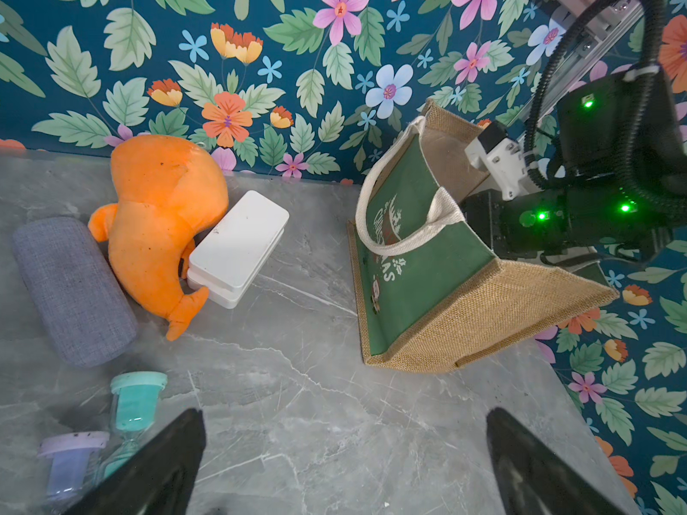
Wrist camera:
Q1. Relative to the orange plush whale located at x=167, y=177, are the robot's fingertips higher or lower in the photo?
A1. Lower.

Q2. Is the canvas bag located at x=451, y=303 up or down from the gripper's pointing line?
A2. Down.

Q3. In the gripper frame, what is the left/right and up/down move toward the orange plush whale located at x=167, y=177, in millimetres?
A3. Left: 198 mm, then up: 20 mm.

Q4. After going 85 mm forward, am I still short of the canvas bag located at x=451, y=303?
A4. Yes.

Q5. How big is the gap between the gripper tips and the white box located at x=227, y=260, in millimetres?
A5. 282 mm.

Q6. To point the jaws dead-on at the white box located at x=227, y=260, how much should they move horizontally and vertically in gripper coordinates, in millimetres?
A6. Left: 141 mm, then down: 65 mm.

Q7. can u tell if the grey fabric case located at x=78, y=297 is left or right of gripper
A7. Left.

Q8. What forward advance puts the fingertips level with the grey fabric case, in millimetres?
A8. 161 mm.

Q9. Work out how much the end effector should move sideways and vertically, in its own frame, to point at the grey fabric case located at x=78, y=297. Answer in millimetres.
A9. Left: 251 mm, then down: 63 mm.

